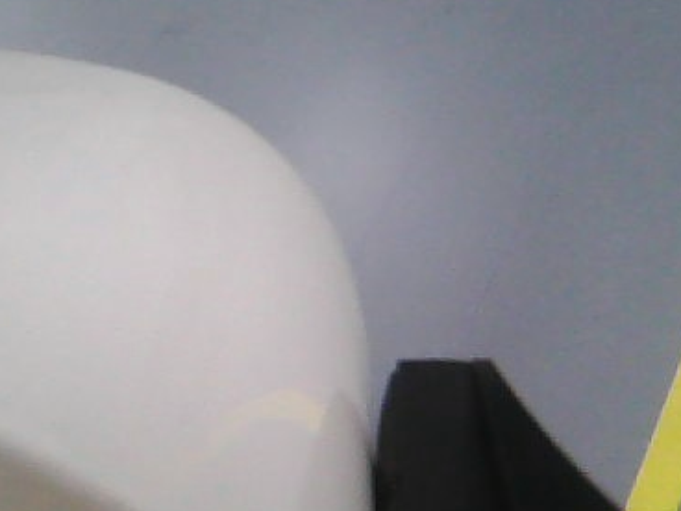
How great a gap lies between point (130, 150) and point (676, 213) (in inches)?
49.56

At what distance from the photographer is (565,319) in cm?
121.5

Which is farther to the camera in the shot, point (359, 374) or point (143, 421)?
point (359, 374)

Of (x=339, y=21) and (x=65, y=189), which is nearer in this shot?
(x=65, y=189)

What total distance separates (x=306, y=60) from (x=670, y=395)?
81.8cm

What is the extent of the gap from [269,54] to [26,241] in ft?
5.06

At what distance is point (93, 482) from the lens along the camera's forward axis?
14.4 centimetres

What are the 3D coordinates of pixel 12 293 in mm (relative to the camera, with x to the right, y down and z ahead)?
(-34, 4, 99)

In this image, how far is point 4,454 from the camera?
17.5cm

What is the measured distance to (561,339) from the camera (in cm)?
119.8

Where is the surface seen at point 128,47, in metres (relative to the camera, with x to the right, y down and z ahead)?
(-0.386, -0.380, 1.677)

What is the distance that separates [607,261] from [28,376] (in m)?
1.21

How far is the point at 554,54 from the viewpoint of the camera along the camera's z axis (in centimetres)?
150.4

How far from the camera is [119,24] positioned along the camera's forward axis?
1.72 meters

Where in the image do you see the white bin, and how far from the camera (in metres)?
(54, 247), 0.111 metres

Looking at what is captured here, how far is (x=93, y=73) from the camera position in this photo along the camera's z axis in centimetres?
14.9

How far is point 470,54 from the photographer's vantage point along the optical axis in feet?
5.03

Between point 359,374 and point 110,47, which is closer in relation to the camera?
point 359,374
